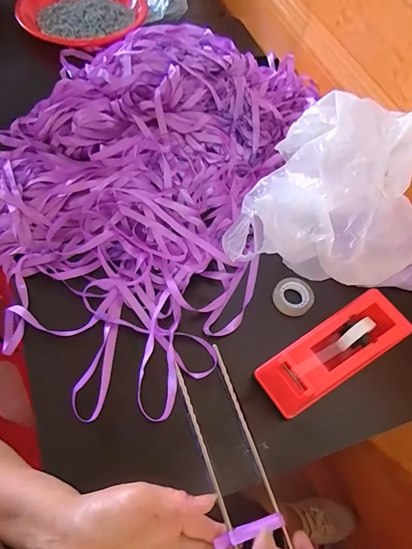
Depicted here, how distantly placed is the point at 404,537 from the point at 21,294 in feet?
2.811

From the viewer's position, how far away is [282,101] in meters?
0.600

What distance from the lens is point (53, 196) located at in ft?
1.487

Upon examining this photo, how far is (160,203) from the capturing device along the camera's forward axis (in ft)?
1.480

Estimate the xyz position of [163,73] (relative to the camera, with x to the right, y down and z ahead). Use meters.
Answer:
(-0.058, -0.264, 0.504)

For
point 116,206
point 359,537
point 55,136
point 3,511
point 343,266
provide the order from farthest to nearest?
point 359,537
point 55,136
point 116,206
point 343,266
point 3,511

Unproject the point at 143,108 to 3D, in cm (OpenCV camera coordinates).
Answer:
(-8.3, -21.3, 48.5)

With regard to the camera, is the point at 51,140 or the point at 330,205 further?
the point at 51,140

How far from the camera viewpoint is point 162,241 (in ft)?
1.452

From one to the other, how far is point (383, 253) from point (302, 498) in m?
0.689

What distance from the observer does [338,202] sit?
0.334 metres

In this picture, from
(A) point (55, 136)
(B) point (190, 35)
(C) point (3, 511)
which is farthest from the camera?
(B) point (190, 35)

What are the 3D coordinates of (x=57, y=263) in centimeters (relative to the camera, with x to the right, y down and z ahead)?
(-18.6, -1.2, 44.0)

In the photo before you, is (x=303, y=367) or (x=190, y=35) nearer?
(x=303, y=367)

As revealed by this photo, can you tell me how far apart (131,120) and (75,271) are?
0.219 m

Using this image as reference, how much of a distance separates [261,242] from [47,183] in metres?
0.278

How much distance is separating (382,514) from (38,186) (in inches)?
36.39

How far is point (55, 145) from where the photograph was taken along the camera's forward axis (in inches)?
19.93

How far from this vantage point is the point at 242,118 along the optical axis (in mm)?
549

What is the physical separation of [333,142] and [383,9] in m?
0.306

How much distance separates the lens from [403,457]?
0.619 metres

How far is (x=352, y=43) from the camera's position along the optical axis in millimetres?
547
